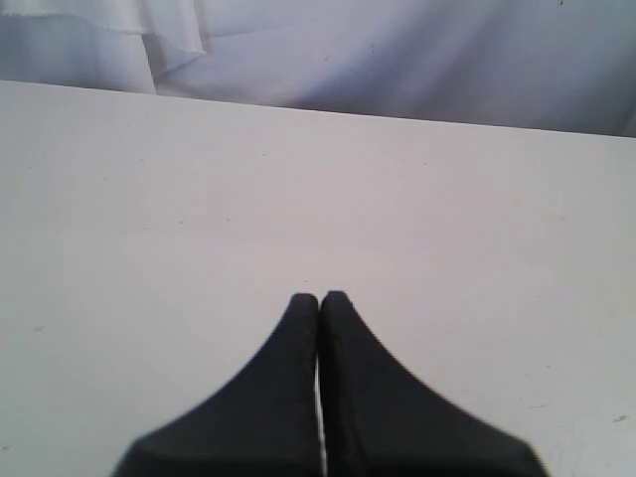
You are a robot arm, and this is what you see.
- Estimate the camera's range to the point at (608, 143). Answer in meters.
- 0.643 m
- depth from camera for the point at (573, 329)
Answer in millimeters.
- 365 mm
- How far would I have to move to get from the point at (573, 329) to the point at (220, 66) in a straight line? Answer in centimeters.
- 67.8 cm
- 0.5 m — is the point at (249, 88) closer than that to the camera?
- nope
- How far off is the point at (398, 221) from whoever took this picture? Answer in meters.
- 0.469 m
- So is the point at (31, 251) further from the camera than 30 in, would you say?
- nope
